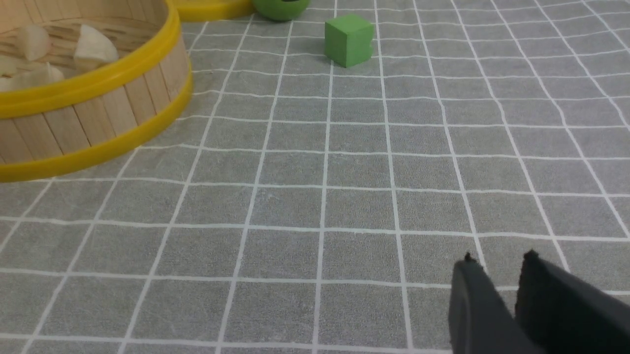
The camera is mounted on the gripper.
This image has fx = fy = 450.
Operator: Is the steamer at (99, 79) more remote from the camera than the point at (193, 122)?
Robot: no
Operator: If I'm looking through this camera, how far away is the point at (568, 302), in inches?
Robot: 3.8 in
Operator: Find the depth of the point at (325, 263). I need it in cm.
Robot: 26.5 cm
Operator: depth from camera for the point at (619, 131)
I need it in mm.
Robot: 364 mm
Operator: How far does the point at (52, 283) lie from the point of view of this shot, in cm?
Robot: 25.6 cm
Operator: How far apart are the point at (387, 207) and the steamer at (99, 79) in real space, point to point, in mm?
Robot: 214 mm
